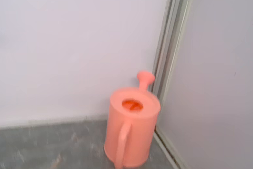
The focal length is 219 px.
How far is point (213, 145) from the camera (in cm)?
42.1
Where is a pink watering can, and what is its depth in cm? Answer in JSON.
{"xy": [132, 134], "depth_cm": 39.2}
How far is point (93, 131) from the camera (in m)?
0.517
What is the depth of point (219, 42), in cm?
39.4
